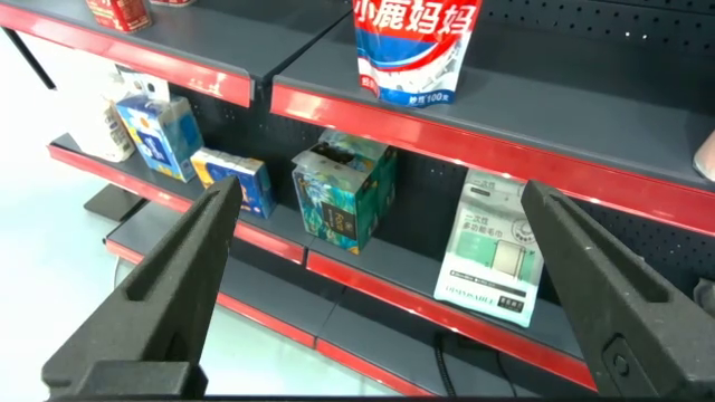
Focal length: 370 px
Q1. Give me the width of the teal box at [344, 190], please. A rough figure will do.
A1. 6 in

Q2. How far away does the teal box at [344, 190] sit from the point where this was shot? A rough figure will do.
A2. 24 in

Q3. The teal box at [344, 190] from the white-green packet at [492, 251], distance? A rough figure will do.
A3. 11 in

